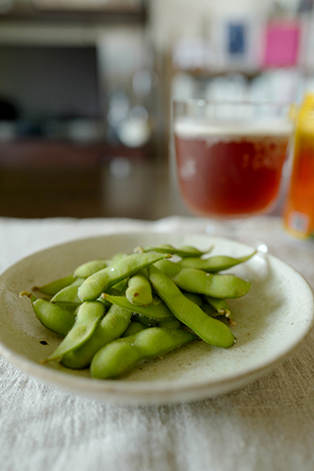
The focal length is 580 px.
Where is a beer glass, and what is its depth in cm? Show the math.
Location: (230, 155)
Edge pixels: (222, 219), (239, 101)
Apparent size = sqrt((239 - 222)**2 + (219 - 101)**2) = 119 px
Actual size ~ 8.9 cm
Depth = focal length * actual size / apparent size = 580 * 8.9 / 119 = 43.4 cm
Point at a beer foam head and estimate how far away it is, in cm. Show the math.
Location: (232, 128)
Edge pixels: (173, 128), (292, 127)
Apparent size = sqrt((292 - 173)**2 + (128 - 127)**2) = 119 px
Actual size ~ 8.6 cm
Depth = focal length * actual size / apparent size = 580 * 8.6 / 119 = 41.9 cm
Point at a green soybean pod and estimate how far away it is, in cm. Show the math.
Location: (136, 350)
Edge pixels: (90, 368), (189, 332)
Apparent size = sqrt((189 - 90)**2 + (368 - 332)**2) = 105 px
Actual size ~ 5.1 cm
Depth = focal length * actual size / apparent size = 580 * 5.1 / 105 = 28.2 cm
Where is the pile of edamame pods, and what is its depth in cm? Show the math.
Location: (139, 306)
Edge pixels: (46, 327), (248, 282)
Apparent size = sqrt((248 - 46)**2 + (327 - 282)**2) = 207 px
Actual size ~ 10.6 cm
Depth = focal length * actual size / apparent size = 580 * 10.6 / 207 = 29.7 cm
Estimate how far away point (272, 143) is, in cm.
41.8
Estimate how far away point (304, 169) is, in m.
0.432
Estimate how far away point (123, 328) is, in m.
0.289
